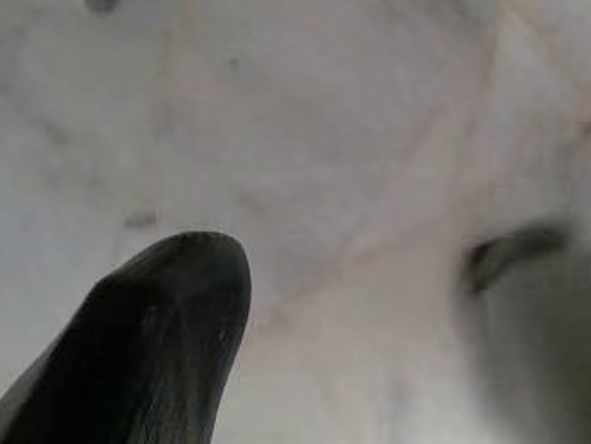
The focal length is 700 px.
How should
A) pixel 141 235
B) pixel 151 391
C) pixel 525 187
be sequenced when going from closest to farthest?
pixel 151 391
pixel 525 187
pixel 141 235

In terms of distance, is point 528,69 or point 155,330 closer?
point 155,330

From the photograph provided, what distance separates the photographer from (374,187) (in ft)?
2.16

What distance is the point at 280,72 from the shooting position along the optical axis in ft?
2.23

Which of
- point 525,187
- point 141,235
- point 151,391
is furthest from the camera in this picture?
point 141,235

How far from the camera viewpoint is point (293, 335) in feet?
2.21

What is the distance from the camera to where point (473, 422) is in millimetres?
632

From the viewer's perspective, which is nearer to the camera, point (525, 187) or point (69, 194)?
point (525, 187)

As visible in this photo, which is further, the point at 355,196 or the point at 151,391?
the point at 355,196

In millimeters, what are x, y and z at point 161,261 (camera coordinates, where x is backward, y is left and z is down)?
(-85, 15, 5)

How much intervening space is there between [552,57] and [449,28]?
0.10 meters

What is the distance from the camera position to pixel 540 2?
62.6 cm

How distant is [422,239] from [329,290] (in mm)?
100

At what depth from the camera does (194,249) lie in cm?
9.3

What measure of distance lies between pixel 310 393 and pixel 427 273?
15.9 cm

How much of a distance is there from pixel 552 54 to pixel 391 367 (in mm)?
330

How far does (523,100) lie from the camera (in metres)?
0.63

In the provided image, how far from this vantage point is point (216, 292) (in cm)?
9.1

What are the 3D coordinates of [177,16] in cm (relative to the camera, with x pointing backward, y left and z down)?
(-71.9, 11.8, -20.8)

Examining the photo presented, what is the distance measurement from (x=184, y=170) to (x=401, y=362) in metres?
0.28

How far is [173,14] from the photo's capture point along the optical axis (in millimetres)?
721

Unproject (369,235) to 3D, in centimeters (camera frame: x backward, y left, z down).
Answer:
(-65.7, -7.0, 1.3)

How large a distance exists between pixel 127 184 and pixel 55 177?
0.277 feet
